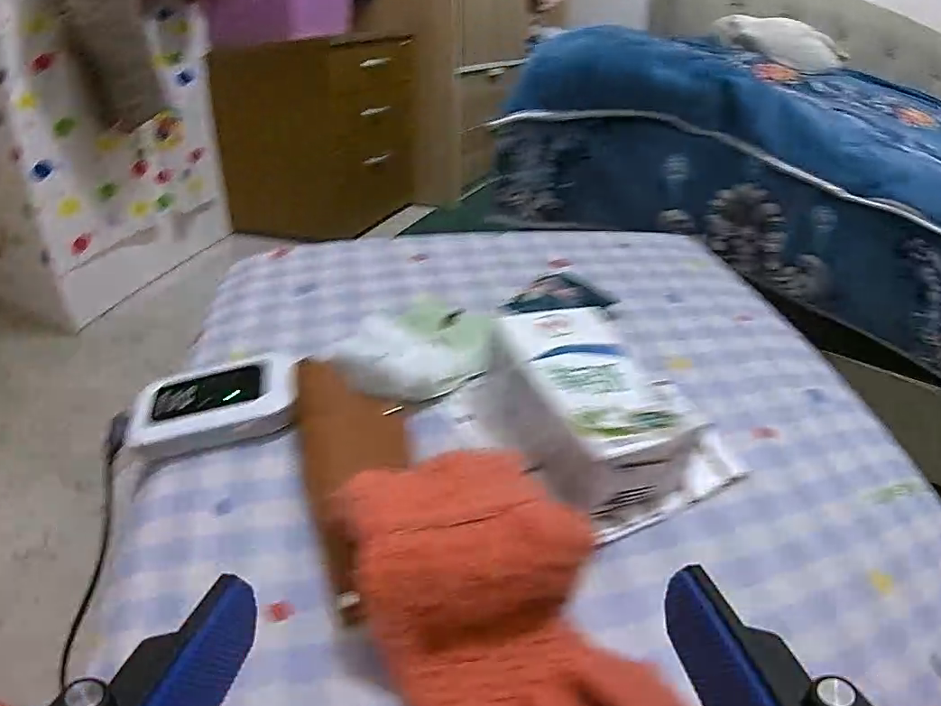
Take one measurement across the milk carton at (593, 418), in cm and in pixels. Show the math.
Physical size ≈ 11.8 cm
Edges: (500, 318), (666, 496)
Apparent size = √((666 - 500)² + (496 - 318)²) = 243 px
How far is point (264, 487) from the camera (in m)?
0.254
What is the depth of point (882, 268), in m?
0.492
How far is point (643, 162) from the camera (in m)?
0.569
